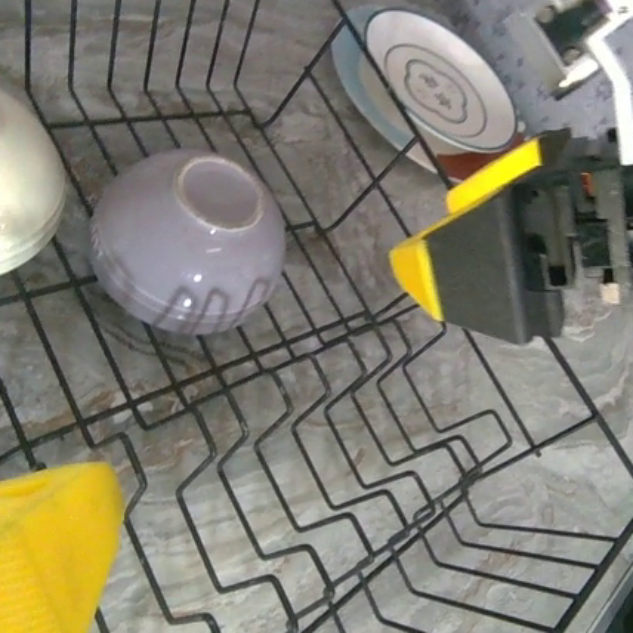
Operator: Could you tell me how far to the left or right the bowl at <188, 229> is from the fingers?
Robot: Looks like 115 mm to the left.
Operator: How far is it, along the gripper's heading, from the fingertips to the bowl at <188, 229>?
Robot: 215 mm more.
